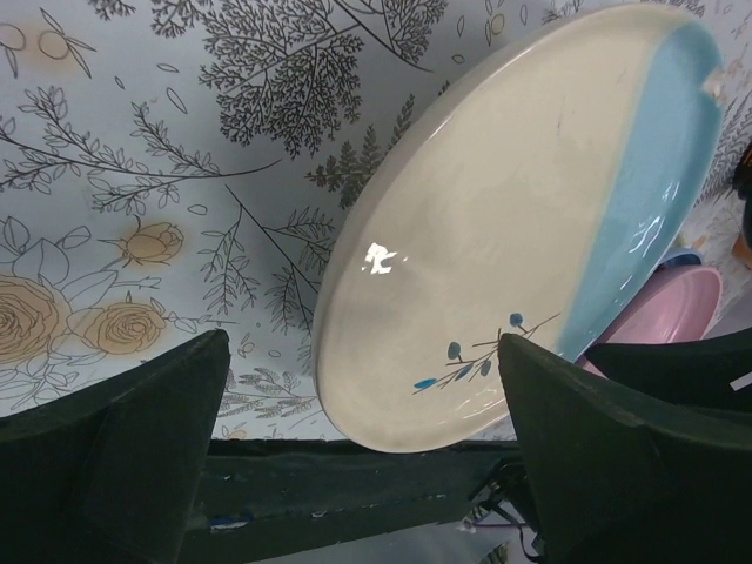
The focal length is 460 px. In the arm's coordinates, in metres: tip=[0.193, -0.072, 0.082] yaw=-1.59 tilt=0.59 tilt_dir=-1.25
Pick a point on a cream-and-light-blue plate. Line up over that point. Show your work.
Cream-and-light-blue plate: pixel (517, 225)
Going straight down, the gripper lands at: (351, 329)
Offset right in the picture: about 0.072 m
Offset up in the picture: about 0.018 m
Picture right, in the arm's axes = (cos(yaw), sin(yaw)) = (cos(-1.59), sin(-1.59)) = (-0.019, -1.000)
Picture up, in the arm's axes = (-sin(yaw), cos(yaw)) = (1.000, -0.019)
Move = offset right * picture right + offset up * picture up = 0.072 * (-0.019, -1.000) + 0.018 * (1.000, -0.019) = (0.017, -0.072) m
Goal = tip + move = (0.193, -0.072) + (0.017, -0.072) = (0.210, -0.144) m
Distance to move = sqrt(0.017^2 + (-0.072)^2) = 0.074 m
Lined up before the move (within 0.02 m)? 0.074 >= 0.02, so no
